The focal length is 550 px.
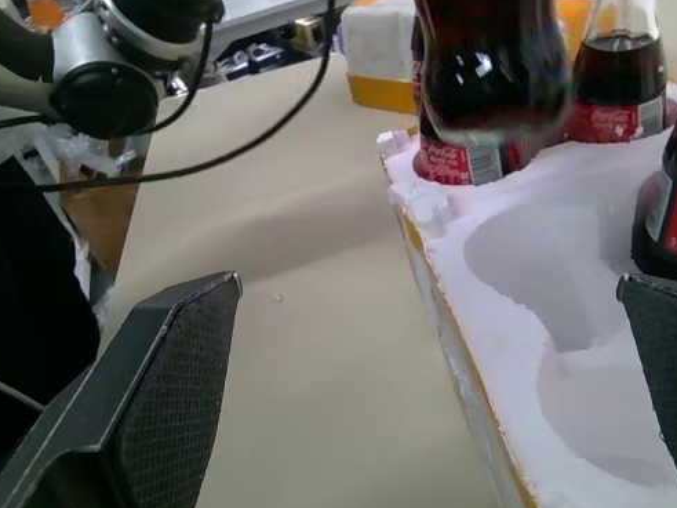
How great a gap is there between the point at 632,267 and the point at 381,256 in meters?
0.190

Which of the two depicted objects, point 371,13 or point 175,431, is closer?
point 175,431

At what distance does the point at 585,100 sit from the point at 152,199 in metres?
0.430

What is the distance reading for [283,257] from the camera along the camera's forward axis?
0.429 meters

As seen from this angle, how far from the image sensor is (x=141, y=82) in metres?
0.358

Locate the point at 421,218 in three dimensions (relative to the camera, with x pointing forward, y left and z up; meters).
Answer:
(0.253, -0.039, 0.016)

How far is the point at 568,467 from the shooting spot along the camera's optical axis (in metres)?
0.149

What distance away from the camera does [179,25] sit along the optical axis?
0.340 m

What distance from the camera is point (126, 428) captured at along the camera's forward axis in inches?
2.34

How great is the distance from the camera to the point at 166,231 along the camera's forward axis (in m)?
0.505

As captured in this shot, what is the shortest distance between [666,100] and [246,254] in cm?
30.7

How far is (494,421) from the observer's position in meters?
0.171

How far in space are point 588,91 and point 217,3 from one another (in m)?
0.226

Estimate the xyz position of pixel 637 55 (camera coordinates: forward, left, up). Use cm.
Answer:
(26.5, -14.8, 9.8)

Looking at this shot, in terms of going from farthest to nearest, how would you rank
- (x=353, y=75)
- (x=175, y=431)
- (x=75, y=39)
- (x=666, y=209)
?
(x=353, y=75), (x=75, y=39), (x=666, y=209), (x=175, y=431)

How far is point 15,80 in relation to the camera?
0.358m

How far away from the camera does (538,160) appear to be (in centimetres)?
28.5

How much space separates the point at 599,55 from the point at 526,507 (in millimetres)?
220

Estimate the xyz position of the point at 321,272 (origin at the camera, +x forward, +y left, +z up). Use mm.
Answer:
(405, 12, -14)

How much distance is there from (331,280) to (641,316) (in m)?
0.305

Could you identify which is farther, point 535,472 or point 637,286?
point 535,472

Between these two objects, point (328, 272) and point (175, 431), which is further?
point (328, 272)

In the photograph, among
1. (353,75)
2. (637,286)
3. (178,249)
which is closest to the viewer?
(637,286)
